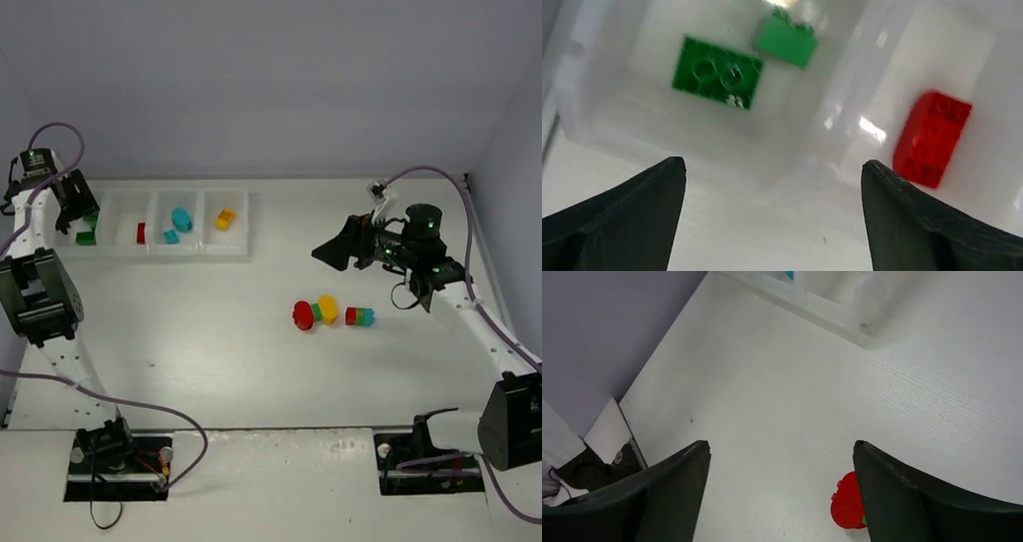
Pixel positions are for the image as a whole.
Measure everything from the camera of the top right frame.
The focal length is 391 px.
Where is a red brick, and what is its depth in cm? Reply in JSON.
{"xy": [931, 138], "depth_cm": 25.1}
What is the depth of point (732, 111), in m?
0.245
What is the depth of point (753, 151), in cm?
24.7
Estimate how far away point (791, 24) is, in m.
0.232
